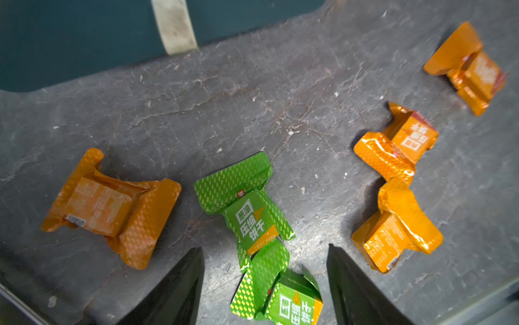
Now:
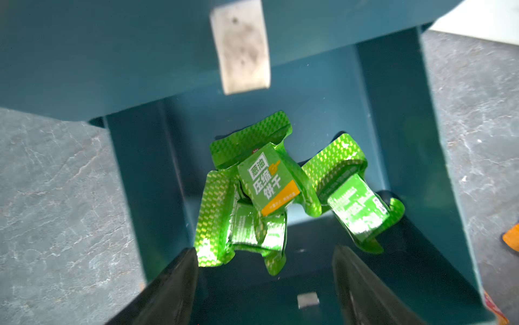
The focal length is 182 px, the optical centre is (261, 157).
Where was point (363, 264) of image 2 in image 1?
moved
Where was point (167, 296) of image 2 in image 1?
on the gripper
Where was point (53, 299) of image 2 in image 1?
out of view
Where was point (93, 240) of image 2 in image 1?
out of view
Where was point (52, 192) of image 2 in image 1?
out of view
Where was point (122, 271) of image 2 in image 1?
out of view
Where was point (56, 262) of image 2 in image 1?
out of view
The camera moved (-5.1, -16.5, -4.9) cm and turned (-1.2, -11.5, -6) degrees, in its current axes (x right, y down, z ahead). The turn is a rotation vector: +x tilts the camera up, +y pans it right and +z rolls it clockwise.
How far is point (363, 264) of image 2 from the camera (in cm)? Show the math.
In image 1: it moved, so can't triangulate
Depth by eye ≈ 7.8 cm
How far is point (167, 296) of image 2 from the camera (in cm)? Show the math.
In image 1: it moves with the camera, so can't triangulate
Depth by eye ≈ 7.0 cm
